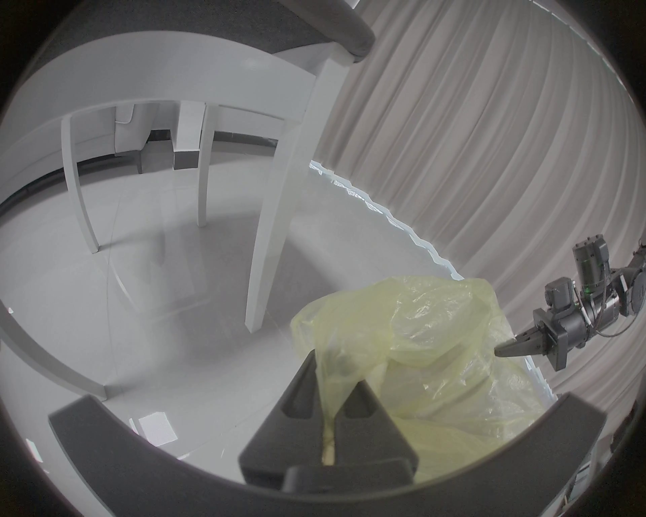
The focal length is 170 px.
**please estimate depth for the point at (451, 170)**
36.2 inches

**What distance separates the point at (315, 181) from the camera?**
48.1 inches

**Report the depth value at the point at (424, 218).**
44.1 inches

